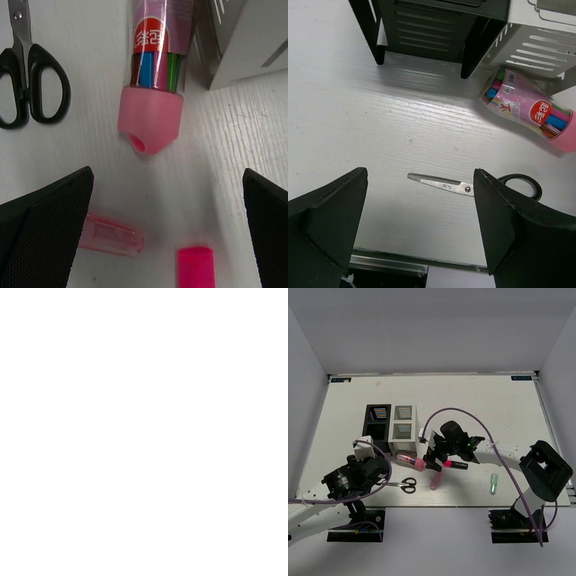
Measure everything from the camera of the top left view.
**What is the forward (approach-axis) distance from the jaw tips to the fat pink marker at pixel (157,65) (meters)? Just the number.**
0.061

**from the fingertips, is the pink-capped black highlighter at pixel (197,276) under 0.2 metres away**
yes

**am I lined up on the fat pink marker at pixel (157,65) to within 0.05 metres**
yes

